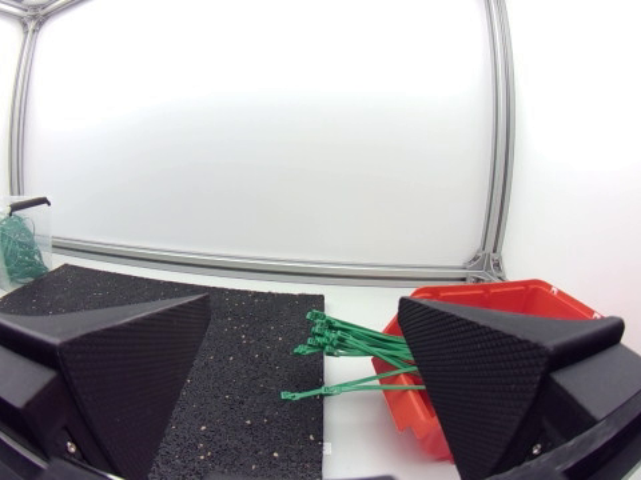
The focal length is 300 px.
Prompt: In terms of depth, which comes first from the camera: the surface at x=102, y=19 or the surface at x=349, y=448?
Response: The surface at x=349, y=448 sits closer.

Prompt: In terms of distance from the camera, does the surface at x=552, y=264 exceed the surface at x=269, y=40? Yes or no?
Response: no

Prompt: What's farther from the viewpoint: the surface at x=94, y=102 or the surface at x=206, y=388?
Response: The surface at x=94, y=102 is the more distant one.

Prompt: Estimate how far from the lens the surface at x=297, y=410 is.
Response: I'd estimate 266 millimetres.

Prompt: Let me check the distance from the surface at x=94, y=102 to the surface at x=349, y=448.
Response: Just about 873 millimetres.

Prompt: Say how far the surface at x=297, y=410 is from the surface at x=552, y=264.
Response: About 464 millimetres.

